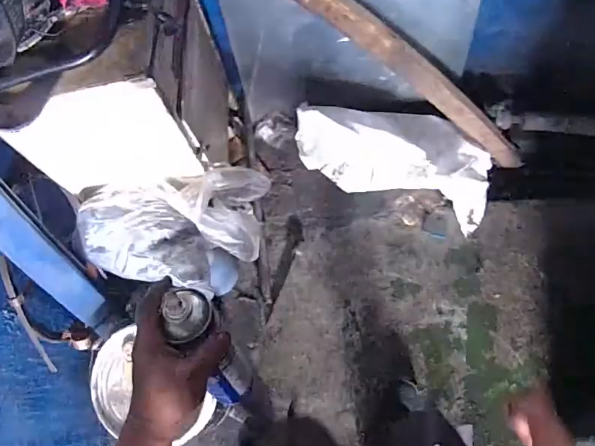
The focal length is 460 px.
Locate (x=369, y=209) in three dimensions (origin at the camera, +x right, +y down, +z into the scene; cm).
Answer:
(23.3, -4.4, 149.3)

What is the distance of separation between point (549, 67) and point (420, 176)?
0.614 metres

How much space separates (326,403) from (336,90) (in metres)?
0.994

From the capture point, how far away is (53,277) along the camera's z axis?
93.1cm

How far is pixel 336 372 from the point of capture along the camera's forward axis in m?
1.322

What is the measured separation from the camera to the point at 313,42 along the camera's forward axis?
1.411m

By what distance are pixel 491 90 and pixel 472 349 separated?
2.760ft

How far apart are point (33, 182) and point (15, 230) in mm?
228

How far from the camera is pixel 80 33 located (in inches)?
28.05

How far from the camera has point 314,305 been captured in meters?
1.401

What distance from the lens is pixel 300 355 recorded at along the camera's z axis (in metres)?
1.349

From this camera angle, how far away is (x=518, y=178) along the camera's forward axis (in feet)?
4.946

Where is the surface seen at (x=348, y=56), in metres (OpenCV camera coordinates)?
(0.165, -0.540, 1.420)

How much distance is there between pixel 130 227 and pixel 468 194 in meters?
1.048

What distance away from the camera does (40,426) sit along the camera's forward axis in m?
0.872

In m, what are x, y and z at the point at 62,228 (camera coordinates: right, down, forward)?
(-0.589, 0.007, 1.047)

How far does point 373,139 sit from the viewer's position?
1312mm
